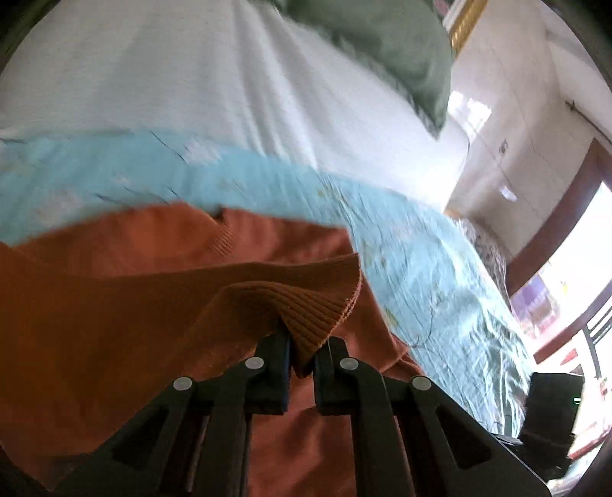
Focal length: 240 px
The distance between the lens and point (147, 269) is 20.1 centimetres.
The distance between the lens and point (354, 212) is 41.9 centimetres.
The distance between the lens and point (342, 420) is 18.6 centimetres.
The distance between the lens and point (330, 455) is 15.9 centimetres.
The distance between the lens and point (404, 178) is 57.7 centimetres.
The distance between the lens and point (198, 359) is 13.2 centimetres.
